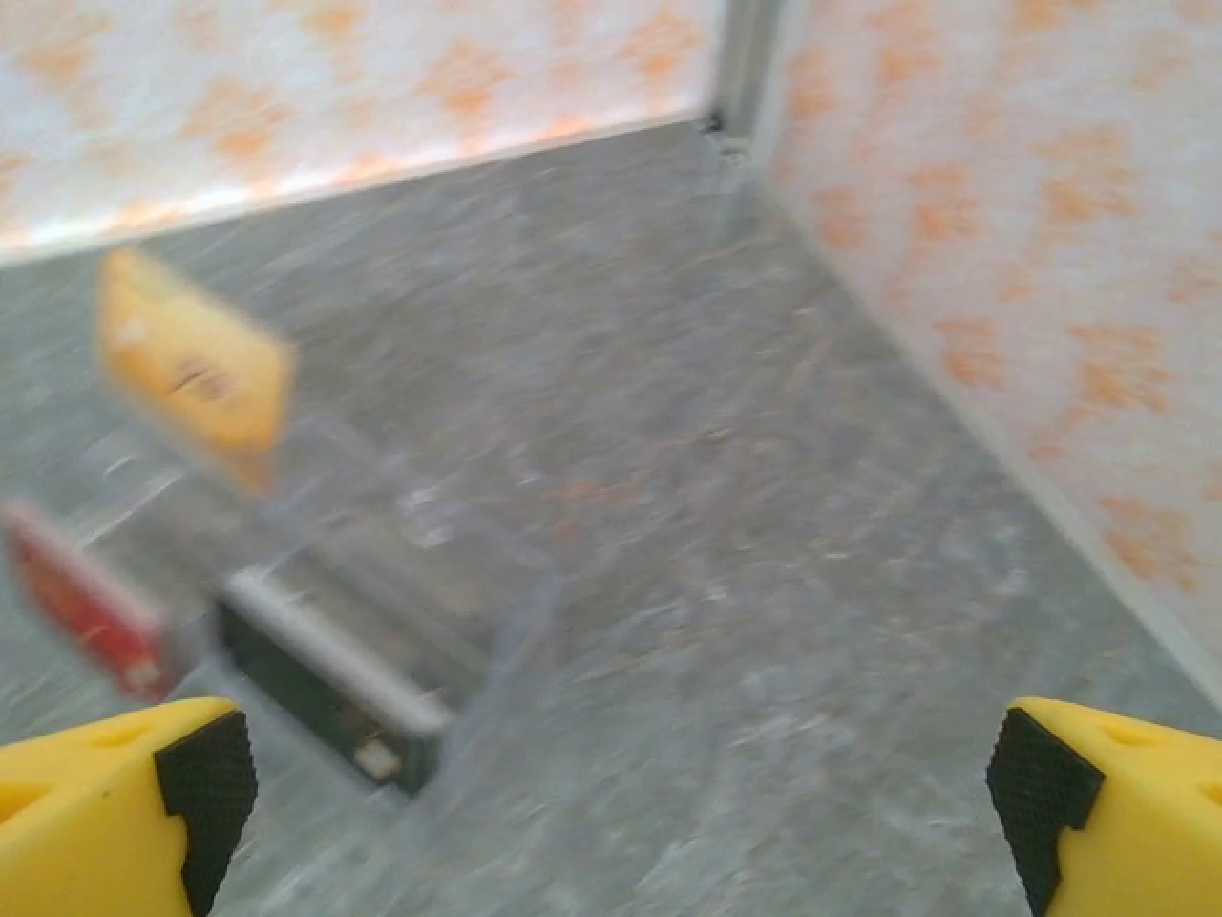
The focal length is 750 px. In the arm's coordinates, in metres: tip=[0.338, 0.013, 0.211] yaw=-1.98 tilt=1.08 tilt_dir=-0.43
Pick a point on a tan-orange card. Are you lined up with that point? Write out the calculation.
Tan-orange card: at (191, 354)
Where the gripper would land, going straight down: (606, 894)
Gap right in the image: about -0.143 m
Gap up in the image: about 0.148 m
Image right, in the arm's axes = (cos(yaw), sin(yaw)) = (cos(-1.98), sin(-1.98)) = (-0.398, -0.917)
Image up, in the arm's axes = (-sin(yaw), cos(yaw)) = (0.917, -0.398)
Move = gap right * image right + gap up * image up = -0.143 * (-0.398, -0.917) + 0.148 * (0.917, -0.398) = (0.193, 0.072) m
Goal = tip + move = (0.338, 0.013) + (0.193, 0.072) = (0.531, 0.085) m
Distance to move = sqrt(0.193^2 + 0.072^2) = 0.206 m
Lined up (within 0.02 m)? 0.206 >= 0.02, so no
